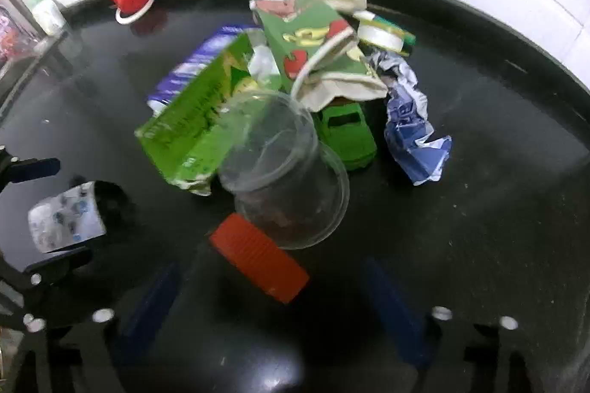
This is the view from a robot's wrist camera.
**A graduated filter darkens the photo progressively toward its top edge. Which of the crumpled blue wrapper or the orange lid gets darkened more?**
The crumpled blue wrapper.

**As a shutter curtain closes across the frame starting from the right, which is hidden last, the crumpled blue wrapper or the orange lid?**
The orange lid.

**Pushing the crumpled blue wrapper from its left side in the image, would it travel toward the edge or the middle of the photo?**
The edge.

